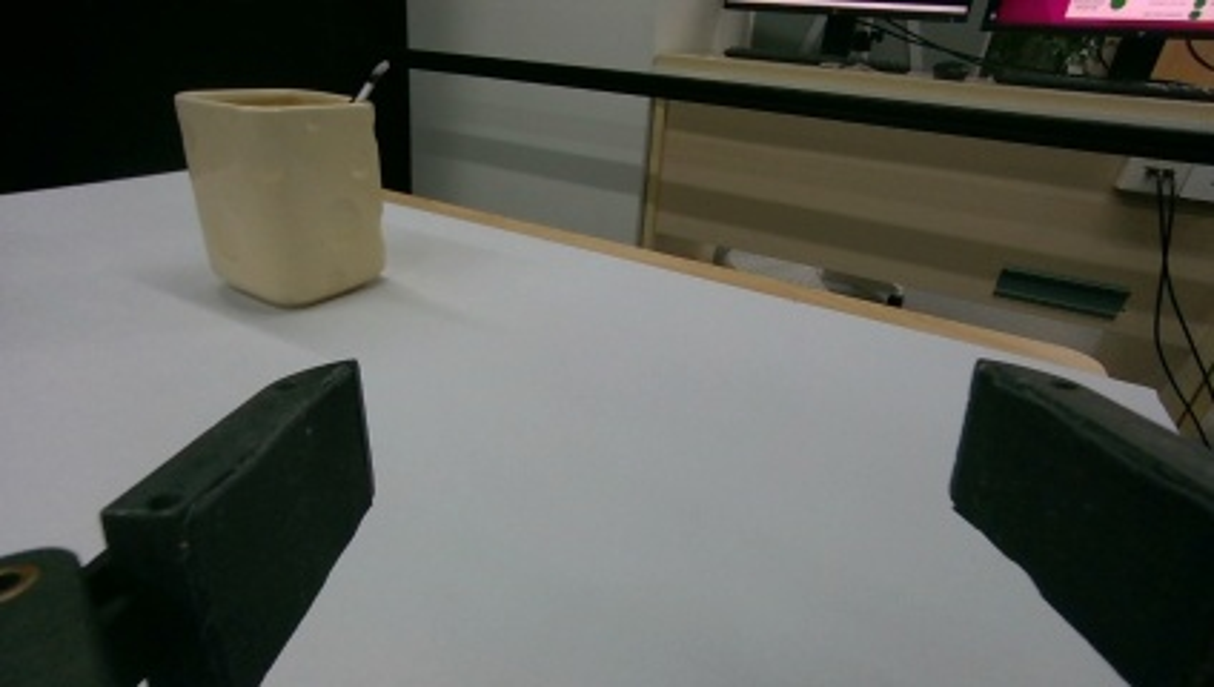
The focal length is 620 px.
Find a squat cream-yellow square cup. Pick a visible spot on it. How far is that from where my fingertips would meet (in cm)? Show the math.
Where the fingertips would meet: pixel (654, 379), depth ≈ 11.2 cm
Squat cream-yellow square cup: pixel (279, 144), depth ≈ 31.2 cm
Forward = object depth − fingertip depth = 31.2 − 11.2 = 20.0 cm
Right of the fingertips ≈ -17.4 cm
Down from the fingertips ≈ -10.7 cm
Distance = √(forward² + right² + down²) = √(20.0² + (-17.4)² + (-10.7)²) = 28.6 cm
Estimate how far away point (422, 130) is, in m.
1.790
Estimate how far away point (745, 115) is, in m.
1.394
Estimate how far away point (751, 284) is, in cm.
50.6
